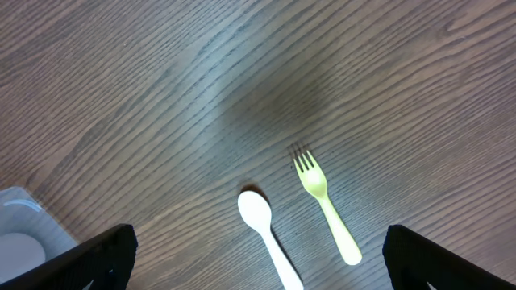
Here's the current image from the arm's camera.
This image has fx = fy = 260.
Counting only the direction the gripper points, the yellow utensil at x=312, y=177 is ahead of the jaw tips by 170 millimeters.
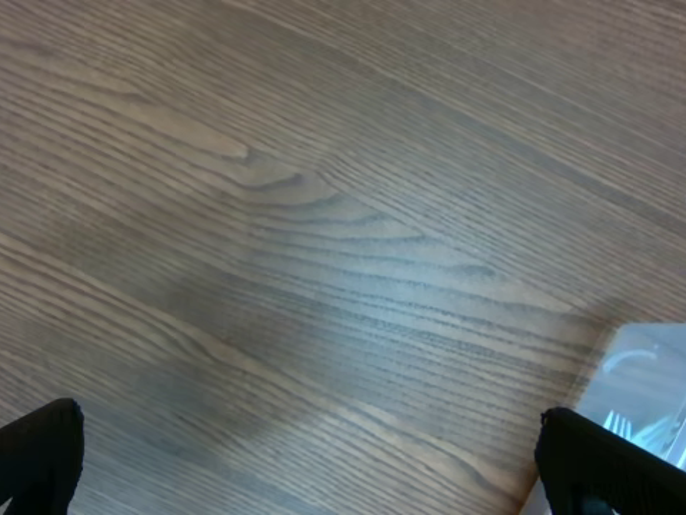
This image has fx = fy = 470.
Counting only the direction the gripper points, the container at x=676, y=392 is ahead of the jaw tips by 114 millimeters.
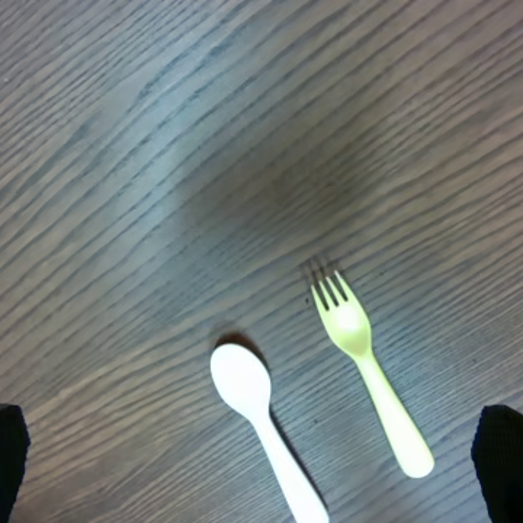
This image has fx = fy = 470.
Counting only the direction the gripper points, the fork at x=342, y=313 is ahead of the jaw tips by 170 millimeters.
